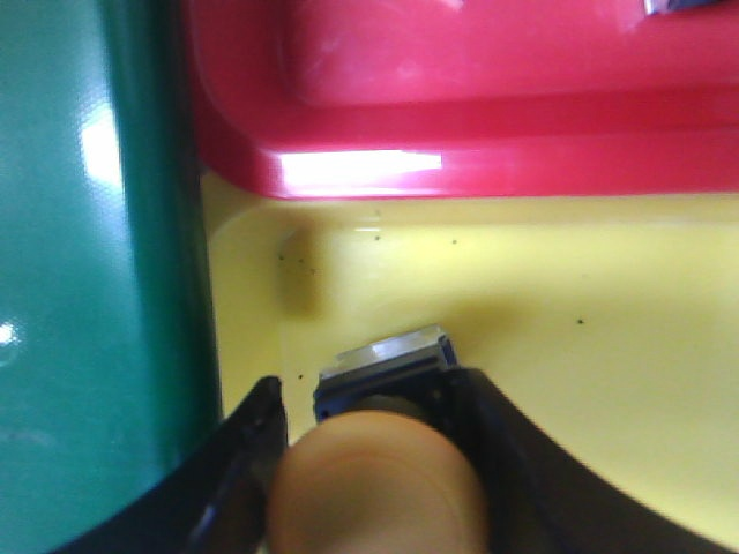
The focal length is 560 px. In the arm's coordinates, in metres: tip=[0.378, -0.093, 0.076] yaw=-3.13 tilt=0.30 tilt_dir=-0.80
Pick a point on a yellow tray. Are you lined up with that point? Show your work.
Yellow tray: at (594, 305)
Going straight down, the gripper lands at: (377, 418)
Gap right in the picture ≈ 0.052 m
Gap up in the picture ≈ 0.012 m
Picture right, in the arm's axes = (cos(yaw), sin(yaw)) = (cos(-3.13), sin(-3.13)) = (-1.000, -0.012)
Picture up, in the arm's axes = (-sin(yaw), cos(yaw)) = (0.012, -1.000)
Move = gap right * picture right + gap up * picture up = 0.052 * (-1.000, -0.012) + 0.012 * (0.012, -1.000) = (-0.052, -0.013) m
Target = tip + move = (0.378, -0.093) + (-0.052, -0.013) = (0.326, -0.106) m
Distance to move = sqrt((-0.052)^2 + (-0.013)^2) = 0.054 m
Lined up (within 0.02 m)? 0.054 >= 0.02, so no
